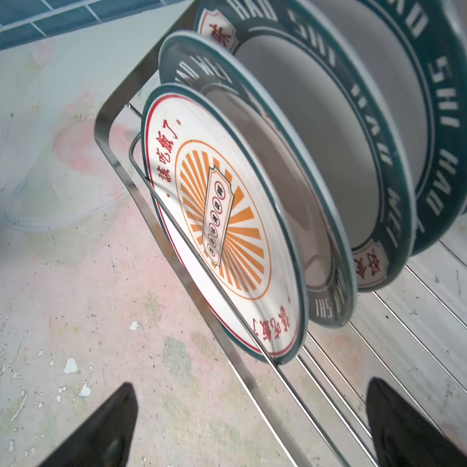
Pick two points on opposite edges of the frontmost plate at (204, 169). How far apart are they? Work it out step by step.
True size ≈ 16.7 cm
Edge pixels: (158, 87), (294, 356)
Size in the image = sqrt((294 - 158)^2 + (356 - 87)^2) = 301 px
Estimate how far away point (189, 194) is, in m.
0.199
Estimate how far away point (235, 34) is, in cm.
12.9
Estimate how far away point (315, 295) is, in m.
0.145
